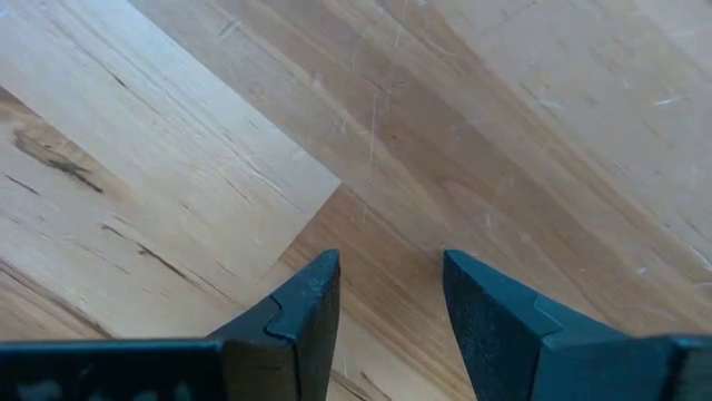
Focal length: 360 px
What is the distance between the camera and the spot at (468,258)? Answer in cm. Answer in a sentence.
Measured from the camera, the spot at (468,258) is 9.7 cm away.
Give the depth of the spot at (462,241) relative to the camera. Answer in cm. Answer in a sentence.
In this image, the depth of the spot at (462,241) is roughly 11.1 cm.
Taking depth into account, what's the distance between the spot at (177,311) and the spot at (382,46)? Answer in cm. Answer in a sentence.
The estimated distance from the spot at (382,46) to the spot at (177,311) is 10.5 cm.
